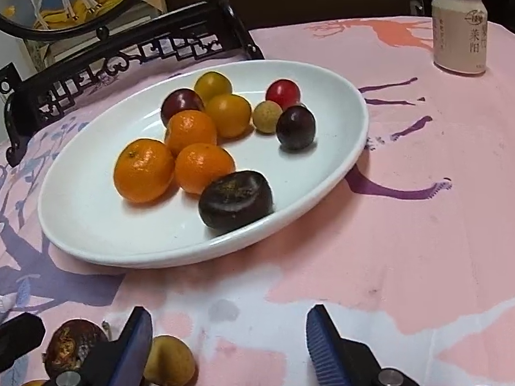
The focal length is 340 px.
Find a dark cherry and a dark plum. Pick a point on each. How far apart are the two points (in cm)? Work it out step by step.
Dark cherry: at (296, 127), depth ≈ 21.6 cm
Dark plum: at (182, 100), depth ≈ 26.7 cm
Gap across the image ≈ 9.3 cm
Depth gap = 26.7 - 21.6 = 5.1 cm
Total distance = sqrt(gap across the image^2 + depth gap^2) = sqrt(9.3^2 + 5.1^2) = 10.6 cm
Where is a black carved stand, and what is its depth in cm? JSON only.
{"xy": [201, 30], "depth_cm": 42.6}
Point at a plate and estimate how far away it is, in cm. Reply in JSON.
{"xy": [85, 217], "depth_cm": 23.9}
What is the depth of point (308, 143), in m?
0.22
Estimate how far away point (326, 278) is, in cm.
16.4
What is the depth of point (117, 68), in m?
0.44
